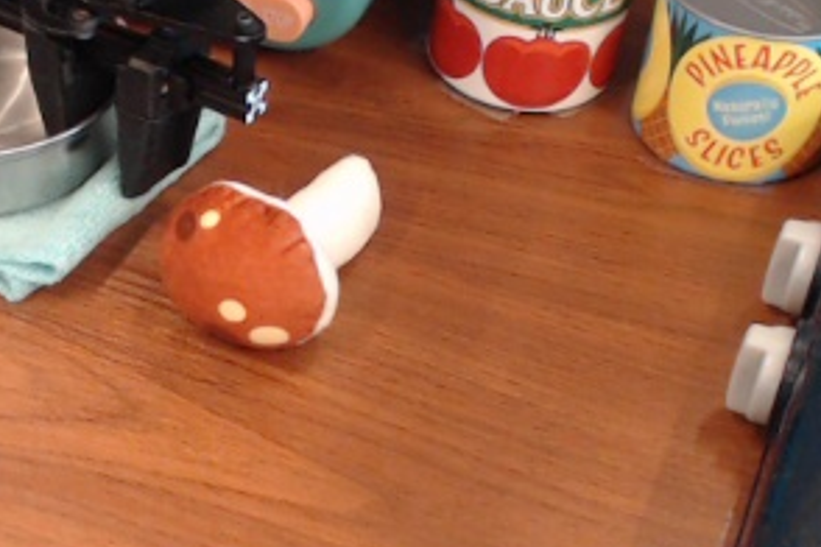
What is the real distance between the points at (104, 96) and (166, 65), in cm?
5.9
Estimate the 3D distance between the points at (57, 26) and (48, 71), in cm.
1.4
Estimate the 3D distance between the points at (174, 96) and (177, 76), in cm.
0.6
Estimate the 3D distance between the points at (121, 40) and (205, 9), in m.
0.033
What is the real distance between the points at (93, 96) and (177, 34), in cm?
5.4
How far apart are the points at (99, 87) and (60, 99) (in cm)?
2.0
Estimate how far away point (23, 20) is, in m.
0.508
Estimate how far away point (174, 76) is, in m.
0.490
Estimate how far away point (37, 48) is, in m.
0.511
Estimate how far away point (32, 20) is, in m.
0.506
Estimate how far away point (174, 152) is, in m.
0.525
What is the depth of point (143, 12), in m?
0.481
